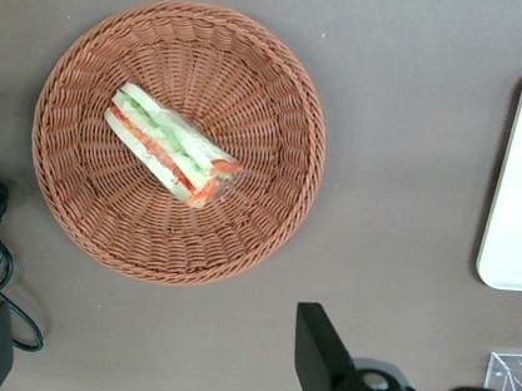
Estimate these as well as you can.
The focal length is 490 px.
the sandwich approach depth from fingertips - 0.283 m.
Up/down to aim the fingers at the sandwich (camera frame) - Up.
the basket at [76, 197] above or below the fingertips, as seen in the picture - Above.
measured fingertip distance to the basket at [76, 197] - 0.377 m.
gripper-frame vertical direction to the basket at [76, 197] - Down.
